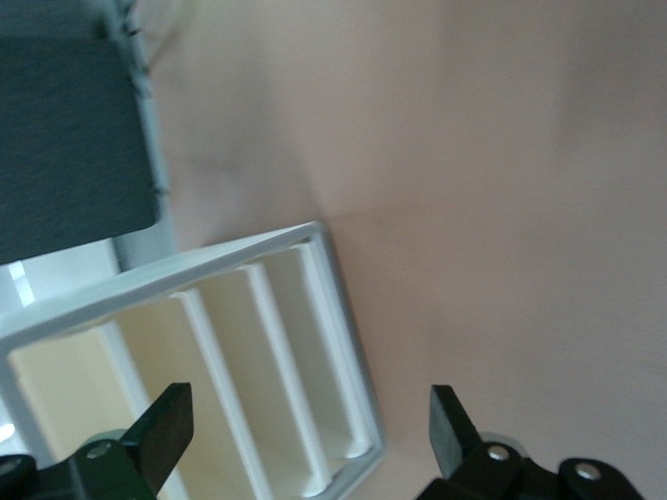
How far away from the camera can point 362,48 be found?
1.081 feet

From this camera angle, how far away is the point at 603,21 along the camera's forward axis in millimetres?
213

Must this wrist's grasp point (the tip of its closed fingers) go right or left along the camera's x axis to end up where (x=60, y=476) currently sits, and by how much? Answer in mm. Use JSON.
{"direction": "left", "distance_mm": 59}

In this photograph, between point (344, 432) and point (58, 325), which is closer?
point (58, 325)

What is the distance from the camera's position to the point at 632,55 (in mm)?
209

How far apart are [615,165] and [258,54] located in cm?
35.4

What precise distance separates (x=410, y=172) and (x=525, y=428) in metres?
0.229

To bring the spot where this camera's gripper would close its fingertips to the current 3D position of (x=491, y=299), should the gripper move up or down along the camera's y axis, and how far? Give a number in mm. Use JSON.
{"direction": "up", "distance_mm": 27}

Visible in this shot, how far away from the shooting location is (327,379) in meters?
0.464

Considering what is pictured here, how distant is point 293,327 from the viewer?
1.397 feet

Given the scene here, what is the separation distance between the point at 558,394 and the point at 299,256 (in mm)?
262

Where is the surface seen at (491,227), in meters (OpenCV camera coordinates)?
(0.113, -0.020, 0.295)

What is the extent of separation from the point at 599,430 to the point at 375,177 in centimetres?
25.7

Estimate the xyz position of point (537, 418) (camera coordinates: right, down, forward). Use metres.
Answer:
(0.157, 0.129, 0.315)

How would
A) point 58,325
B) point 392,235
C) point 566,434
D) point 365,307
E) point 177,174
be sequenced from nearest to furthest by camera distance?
point 58,325, point 566,434, point 392,235, point 365,307, point 177,174

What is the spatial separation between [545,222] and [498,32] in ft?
0.409

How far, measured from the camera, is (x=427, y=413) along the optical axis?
40.4 cm

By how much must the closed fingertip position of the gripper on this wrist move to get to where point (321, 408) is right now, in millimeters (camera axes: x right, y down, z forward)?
(-7, 113, 293)

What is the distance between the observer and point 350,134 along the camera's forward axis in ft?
1.207

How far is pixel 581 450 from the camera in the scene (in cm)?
29.6

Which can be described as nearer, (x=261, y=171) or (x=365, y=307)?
(x=365, y=307)

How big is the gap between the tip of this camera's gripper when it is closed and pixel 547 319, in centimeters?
20.0

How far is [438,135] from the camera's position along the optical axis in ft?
0.999

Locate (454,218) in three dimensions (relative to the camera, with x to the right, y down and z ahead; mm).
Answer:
(92, -28, 315)

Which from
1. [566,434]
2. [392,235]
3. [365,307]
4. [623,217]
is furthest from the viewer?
[365,307]

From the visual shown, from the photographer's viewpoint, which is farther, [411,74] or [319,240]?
[319,240]

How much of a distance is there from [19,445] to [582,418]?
15.09 inches
